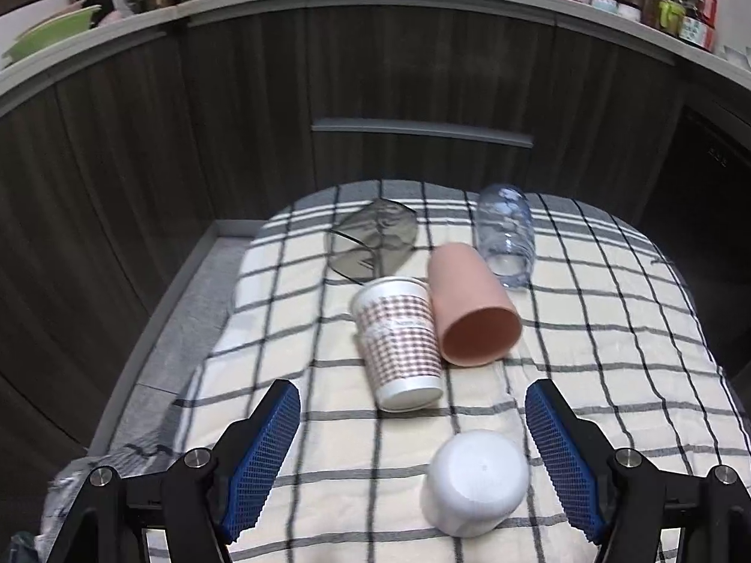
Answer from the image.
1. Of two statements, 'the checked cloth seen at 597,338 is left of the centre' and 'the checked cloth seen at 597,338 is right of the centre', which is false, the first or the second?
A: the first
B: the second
A
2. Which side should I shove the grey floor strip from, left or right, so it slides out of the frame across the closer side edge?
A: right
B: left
A
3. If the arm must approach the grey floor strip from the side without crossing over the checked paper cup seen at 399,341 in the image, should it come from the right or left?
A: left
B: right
A
